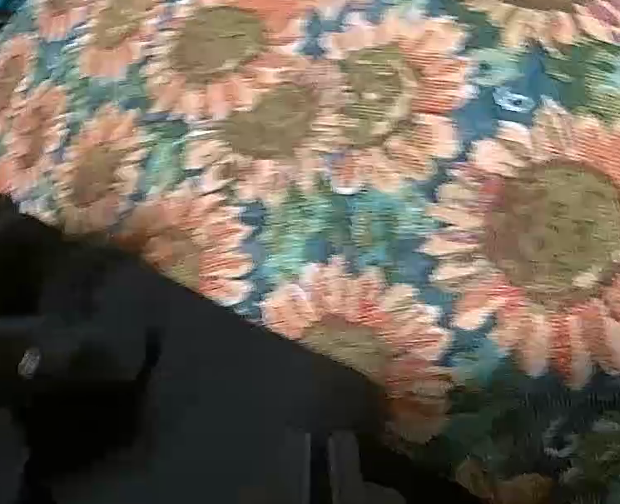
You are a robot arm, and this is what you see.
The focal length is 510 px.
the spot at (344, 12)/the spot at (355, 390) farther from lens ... The spot at (344, 12).
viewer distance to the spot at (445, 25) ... 158 millimeters.
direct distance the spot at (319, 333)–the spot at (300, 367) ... 13 millimeters.
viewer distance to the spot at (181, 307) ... 190 millimeters.
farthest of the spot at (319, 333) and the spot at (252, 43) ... The spot at (252, 43).
